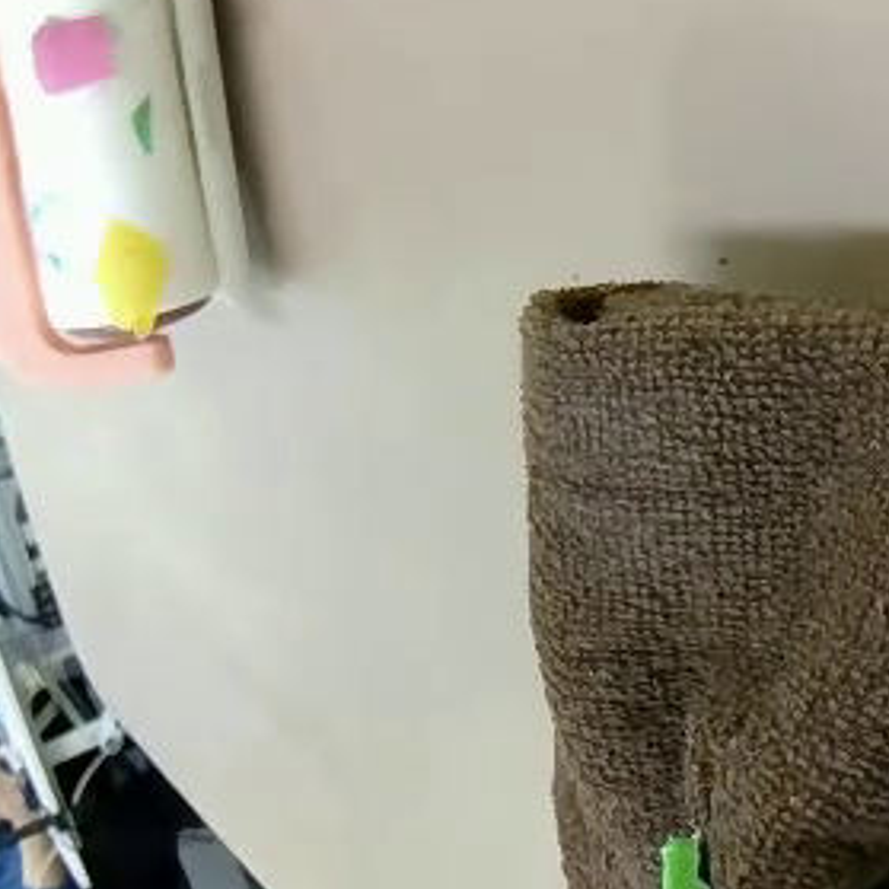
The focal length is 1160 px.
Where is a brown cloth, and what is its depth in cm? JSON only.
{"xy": [845, 546], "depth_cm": 12.5}
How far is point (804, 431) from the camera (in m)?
0.13
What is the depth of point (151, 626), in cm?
56.2
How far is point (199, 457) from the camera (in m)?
0.40
